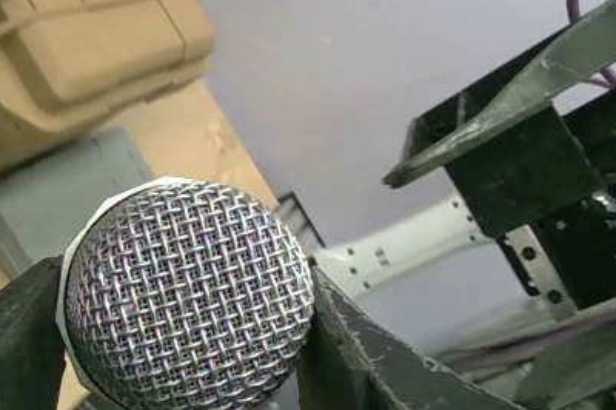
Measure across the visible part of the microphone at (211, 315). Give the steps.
Actual span ≈ 4.2 cm
Endpoints: (71, 245), (297, 358)
Span in pixels = √((297 - 71)² + (358 - 245)²) = 253 px
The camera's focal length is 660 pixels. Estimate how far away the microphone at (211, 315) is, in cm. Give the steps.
Distance from the camera = focal length · actual span / span in pixels = 660 · 4.2 / 253 = 11.0 cm
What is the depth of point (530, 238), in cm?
26.8
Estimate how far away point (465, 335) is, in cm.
89.7
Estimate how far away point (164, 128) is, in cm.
82.8
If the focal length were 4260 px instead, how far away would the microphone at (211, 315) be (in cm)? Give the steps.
Distance from the camera = focal length · actual span / span in pixels = 4260 · 4.2 / 253 = 70.7 cm
